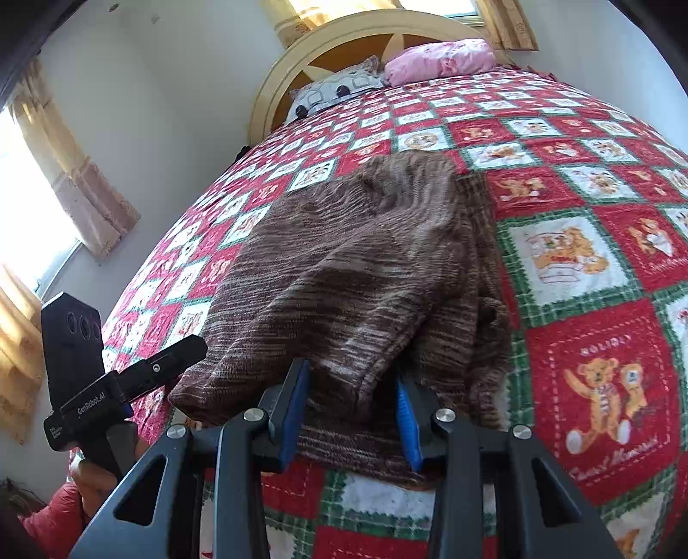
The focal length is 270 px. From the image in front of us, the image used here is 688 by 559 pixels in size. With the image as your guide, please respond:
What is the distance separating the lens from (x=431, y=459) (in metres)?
0.062

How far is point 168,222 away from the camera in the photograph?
1471 millimetres

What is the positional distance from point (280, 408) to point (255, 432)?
0.047 feet

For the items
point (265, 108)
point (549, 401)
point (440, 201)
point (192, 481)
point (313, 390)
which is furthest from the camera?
point (265, 108)

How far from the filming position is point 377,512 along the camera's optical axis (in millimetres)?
87

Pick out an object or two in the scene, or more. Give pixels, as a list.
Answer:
- quilt (602, 387)

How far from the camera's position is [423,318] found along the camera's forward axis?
11.2 centimetres

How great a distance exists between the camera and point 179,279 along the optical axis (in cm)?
39.6

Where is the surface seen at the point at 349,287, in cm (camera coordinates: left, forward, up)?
(-0.1, 13.4, 0.4)

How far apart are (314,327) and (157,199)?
6.284ft

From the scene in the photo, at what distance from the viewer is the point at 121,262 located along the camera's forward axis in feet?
3.795

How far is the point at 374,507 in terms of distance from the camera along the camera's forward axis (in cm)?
9.0

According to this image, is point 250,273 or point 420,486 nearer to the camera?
point 420,486

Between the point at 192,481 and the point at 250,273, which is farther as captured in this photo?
the point at 250,273

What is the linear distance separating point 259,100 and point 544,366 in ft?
6.693

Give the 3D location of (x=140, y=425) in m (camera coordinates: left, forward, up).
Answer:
(0.226, 0.197, -0.141)

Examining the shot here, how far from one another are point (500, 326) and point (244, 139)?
2.159m

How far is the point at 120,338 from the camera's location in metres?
0.382
